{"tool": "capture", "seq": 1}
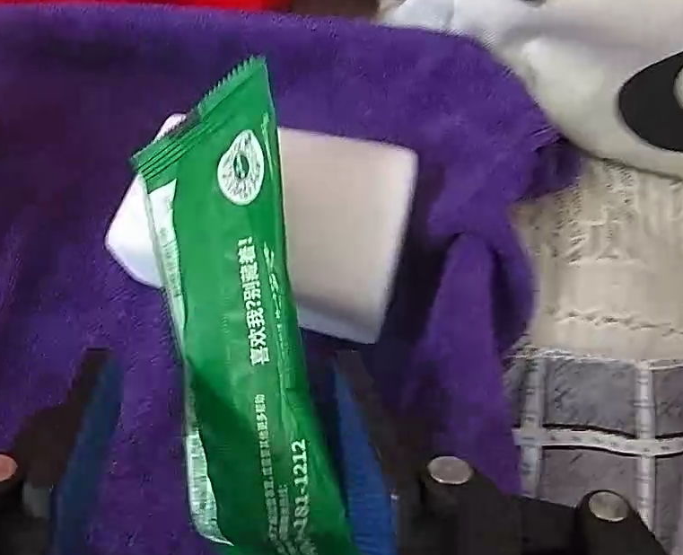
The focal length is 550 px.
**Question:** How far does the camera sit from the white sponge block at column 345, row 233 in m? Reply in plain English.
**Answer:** The range from the camera to the white sponge block at column 345, row 233 is 0.140 metres.

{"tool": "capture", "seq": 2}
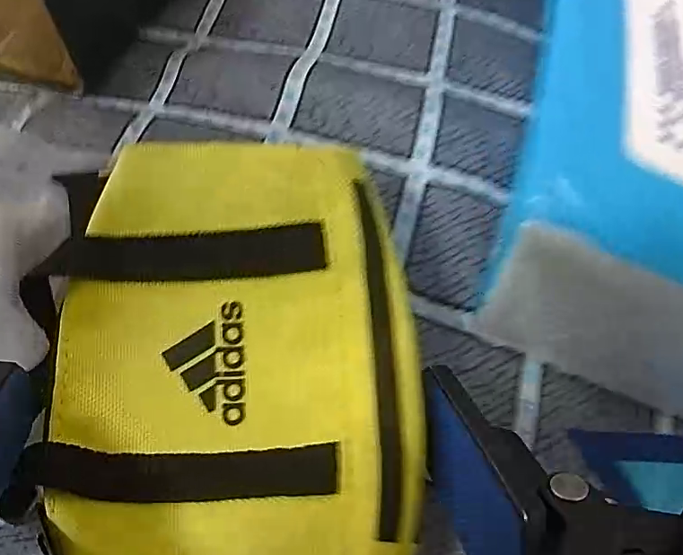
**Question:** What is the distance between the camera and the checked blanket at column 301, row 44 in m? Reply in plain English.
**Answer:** Looking through the camera, the checked blanket at column 301, row 44 is about 0.177 metres away.

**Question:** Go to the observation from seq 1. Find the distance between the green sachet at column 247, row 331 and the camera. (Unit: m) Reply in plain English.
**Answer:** The green sachet at column 247, row 331 lies at roughly 0.111 metres from the camera.

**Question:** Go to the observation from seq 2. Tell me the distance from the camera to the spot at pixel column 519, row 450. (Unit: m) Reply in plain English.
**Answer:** Looking through the camera, the spot at pixel column 519, row 450 is about 0.089 metres away.

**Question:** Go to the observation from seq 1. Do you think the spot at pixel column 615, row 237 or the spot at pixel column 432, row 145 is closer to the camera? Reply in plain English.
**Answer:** In the depth comparison of the spot at pixel column 615, row 237 and the spot at pixel column 432, row 145, the closer one is the spot at pixel column 432, row 145.

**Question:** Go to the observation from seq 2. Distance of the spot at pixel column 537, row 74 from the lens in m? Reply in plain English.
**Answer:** The spot at pixel column 537, row 74 has a depth from the camera of 0.177 metres.

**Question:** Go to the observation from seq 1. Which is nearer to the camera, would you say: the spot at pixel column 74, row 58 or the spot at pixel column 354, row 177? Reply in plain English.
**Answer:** Checking the spot at pixel column 74, row 58 against the spot at pixel column 354, row 177, the one with less depth is the spot at pixel column 354, row 177.

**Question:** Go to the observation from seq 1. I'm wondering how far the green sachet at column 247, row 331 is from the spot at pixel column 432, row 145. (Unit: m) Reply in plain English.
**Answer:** The spot at pixel column 432, row 145 and the green sachet at column 247, row 331 are 0.085 metres apart.

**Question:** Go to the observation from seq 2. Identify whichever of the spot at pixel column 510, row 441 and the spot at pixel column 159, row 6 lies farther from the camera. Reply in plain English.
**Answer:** Comparing the spot at pixel column 510, row 441 with the spot at pixel column 159, row 6, the object at greater depth is the spot at pixel column 159, row 6.

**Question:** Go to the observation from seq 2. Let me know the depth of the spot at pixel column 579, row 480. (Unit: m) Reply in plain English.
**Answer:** The scene depth at the spot at pixel column 579, row 480 is 0.081 metres.

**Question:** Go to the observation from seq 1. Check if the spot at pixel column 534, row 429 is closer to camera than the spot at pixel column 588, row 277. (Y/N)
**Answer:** Y.

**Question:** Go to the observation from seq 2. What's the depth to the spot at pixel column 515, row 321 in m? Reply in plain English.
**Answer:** The spot at pixel column 515, row 321 is at a depth of 0.119 metres.

